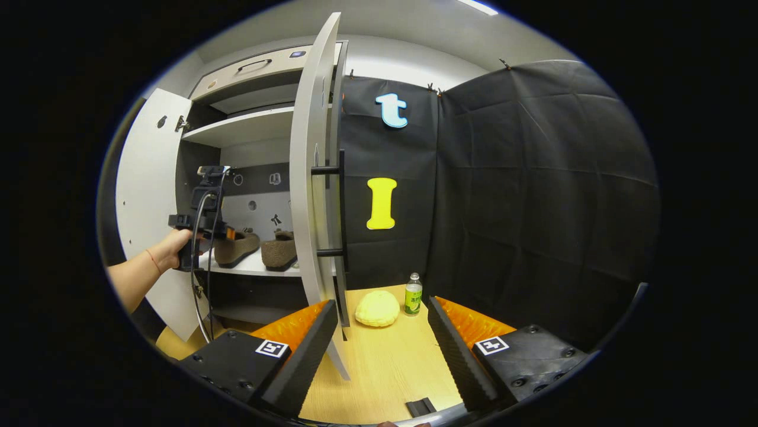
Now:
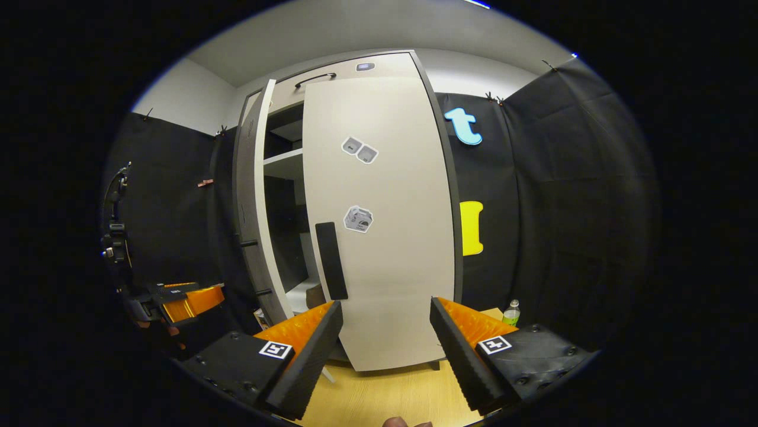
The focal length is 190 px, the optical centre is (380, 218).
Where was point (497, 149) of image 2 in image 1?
[422, 134]
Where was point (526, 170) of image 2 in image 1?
[447, 155]
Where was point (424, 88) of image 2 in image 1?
[334, 71]
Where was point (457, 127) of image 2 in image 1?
[384, 110]
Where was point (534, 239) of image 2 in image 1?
[448, 220]
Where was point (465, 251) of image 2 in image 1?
[373, 225]
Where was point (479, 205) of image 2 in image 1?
[393, 183]
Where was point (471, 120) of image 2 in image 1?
[402, 105]
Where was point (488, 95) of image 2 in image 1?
[429, 85]
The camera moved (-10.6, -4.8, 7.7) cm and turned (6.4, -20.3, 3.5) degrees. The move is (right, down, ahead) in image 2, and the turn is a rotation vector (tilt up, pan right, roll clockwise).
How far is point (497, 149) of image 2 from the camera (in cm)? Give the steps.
Same point in image 1: (422, 134)
Lens distortion: too large to triangulate
Depth by eye ≈ 93.0 cm
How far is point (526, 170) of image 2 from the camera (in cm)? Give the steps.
Same point in image 1: (447, 155)
Lens distortion: too large to triangulate
Depth by eye ≈ 84.4 cm
